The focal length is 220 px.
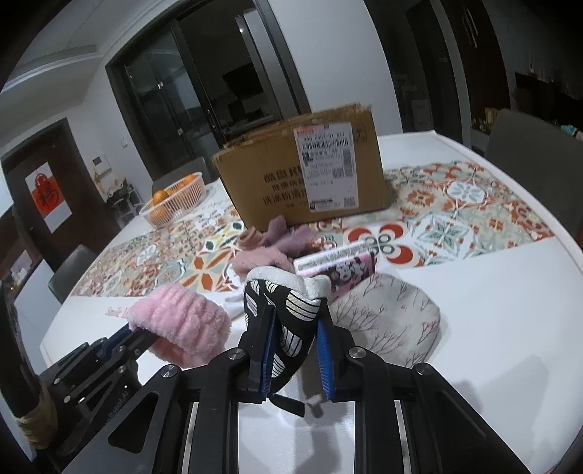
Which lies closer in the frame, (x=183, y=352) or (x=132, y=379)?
(x=132, y=379)

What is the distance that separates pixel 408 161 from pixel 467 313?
0.390 m

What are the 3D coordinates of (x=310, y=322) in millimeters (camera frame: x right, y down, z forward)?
(7, 33, 99)

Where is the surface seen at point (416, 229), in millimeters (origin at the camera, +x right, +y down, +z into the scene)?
(161, -28, 266)

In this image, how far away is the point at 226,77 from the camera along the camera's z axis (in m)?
2.720

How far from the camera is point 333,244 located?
298mm

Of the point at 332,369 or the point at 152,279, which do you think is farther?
the point at 152,279

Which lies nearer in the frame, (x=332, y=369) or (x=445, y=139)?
(x=332, y=369)

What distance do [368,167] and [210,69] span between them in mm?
3939

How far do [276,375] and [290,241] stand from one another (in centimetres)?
19.7

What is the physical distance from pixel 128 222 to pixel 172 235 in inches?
77.87

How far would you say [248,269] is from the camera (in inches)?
10.55

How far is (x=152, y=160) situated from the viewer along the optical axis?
5.596 ft

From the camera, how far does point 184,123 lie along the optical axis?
151.0cm

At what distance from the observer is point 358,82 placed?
3.601 ft

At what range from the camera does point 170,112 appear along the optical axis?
4.724ft

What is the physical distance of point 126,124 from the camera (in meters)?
1.388

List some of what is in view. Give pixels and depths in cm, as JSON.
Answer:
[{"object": "black spotted mitt", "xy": [292, 314], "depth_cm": 9.8}, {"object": "cardboard box", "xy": [310, 174], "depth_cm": 29.6}]
